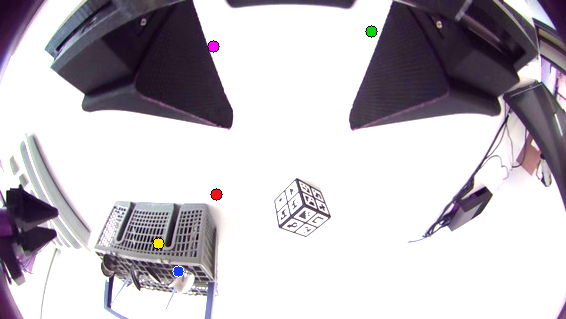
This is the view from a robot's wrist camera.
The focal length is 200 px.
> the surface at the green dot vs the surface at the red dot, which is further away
surface at the red dot
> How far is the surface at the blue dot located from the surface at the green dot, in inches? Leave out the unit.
16.6
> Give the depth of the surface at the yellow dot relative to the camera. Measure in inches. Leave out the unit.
9.5
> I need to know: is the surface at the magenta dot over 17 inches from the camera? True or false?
false
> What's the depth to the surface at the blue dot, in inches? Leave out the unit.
9.1
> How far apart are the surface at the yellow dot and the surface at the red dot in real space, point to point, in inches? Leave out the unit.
5.0
